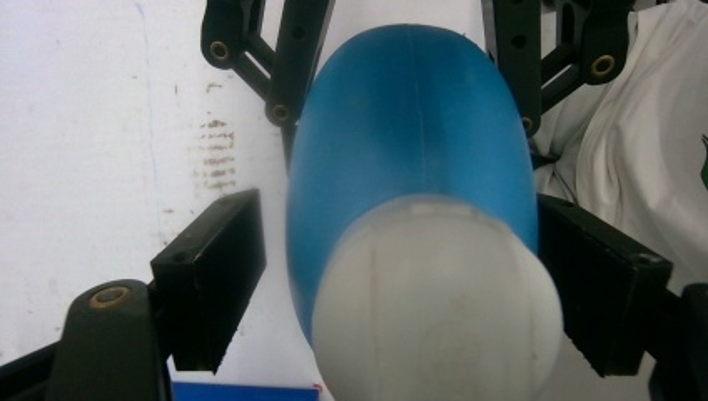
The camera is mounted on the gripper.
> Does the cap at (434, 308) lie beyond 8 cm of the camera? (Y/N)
N.
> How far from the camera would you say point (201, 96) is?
32.7 cm.
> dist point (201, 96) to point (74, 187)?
15.3 cm.
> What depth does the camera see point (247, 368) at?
36.0 cm.
